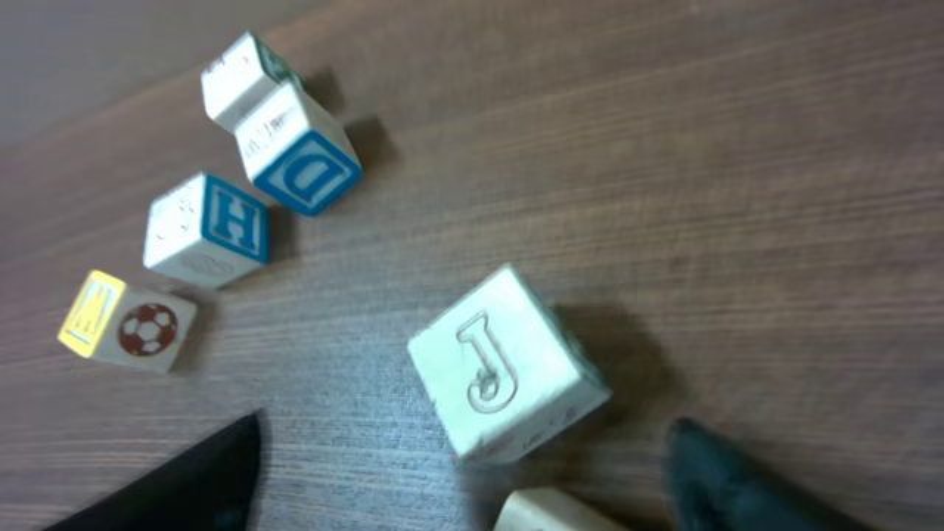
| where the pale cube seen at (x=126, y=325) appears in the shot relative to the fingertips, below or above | Above |
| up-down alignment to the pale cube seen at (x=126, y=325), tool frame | Down by 2.3 cm |
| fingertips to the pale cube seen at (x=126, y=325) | 15.3 cm |
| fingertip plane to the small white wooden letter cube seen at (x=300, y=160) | 9.4 cm |
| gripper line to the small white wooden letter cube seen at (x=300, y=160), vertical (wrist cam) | Up by 3.5 cm |
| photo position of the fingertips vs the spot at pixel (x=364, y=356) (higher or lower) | Lower |
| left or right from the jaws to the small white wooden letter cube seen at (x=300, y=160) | Left |
